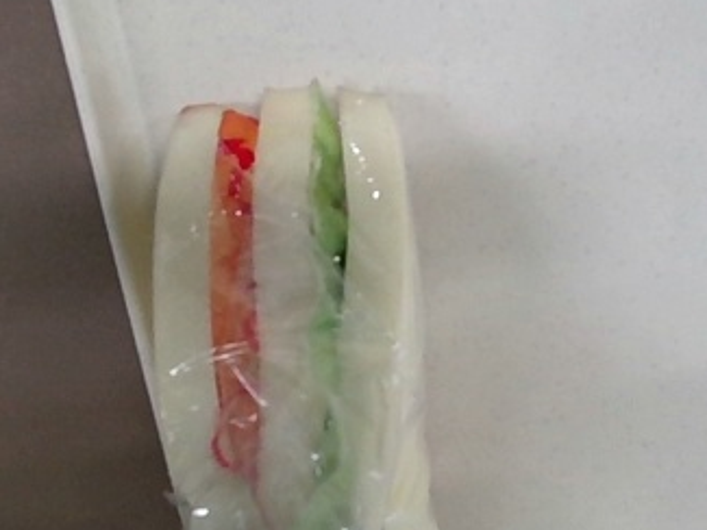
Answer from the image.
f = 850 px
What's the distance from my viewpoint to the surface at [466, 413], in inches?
8.2 inches
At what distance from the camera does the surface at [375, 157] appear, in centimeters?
17.1 centimeters
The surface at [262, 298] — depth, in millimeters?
148 millimeters
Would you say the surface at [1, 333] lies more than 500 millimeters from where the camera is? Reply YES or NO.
NO
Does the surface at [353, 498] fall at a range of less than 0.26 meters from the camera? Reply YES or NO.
YES
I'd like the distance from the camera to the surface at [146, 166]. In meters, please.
0.203 meters
